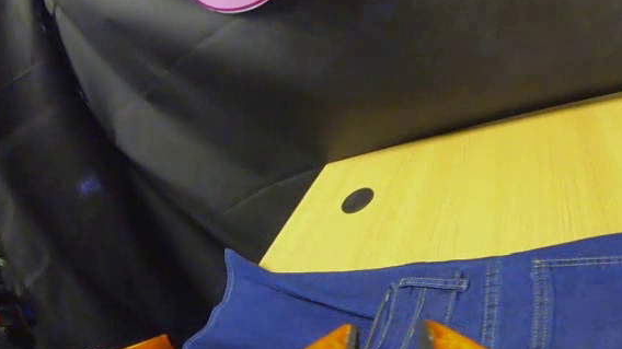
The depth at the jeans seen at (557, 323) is 17.4 cm.
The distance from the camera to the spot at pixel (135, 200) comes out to 88.1 cm.
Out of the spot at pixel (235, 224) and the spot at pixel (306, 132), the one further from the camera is the spot at pixel (235, 224).
